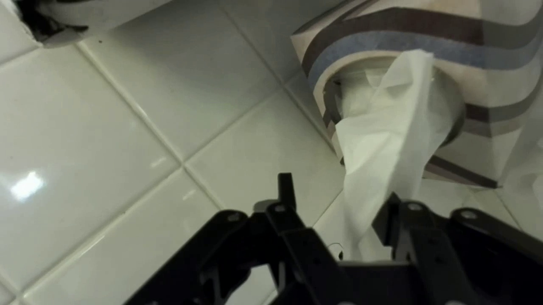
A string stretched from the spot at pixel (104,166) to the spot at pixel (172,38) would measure 105 mm.
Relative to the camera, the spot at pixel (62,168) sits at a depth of 187 mm.
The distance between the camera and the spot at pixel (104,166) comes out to 196 mm.
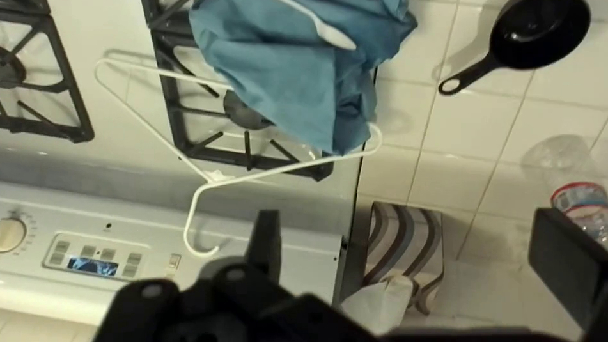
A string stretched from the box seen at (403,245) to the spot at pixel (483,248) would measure 186 mm.
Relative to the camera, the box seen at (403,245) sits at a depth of 699 mm.
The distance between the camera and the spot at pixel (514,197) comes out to 705 mm.
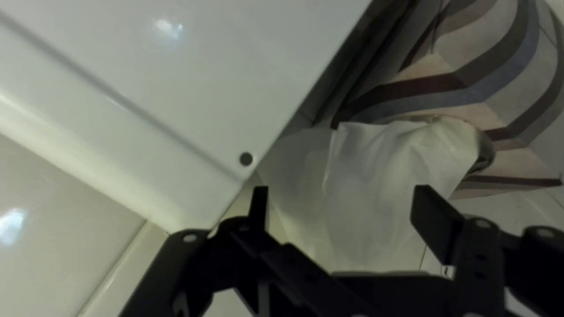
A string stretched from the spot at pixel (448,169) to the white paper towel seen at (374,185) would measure 44 mm.
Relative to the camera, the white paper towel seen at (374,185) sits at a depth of 185 mm.
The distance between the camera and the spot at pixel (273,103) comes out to 120 mm.
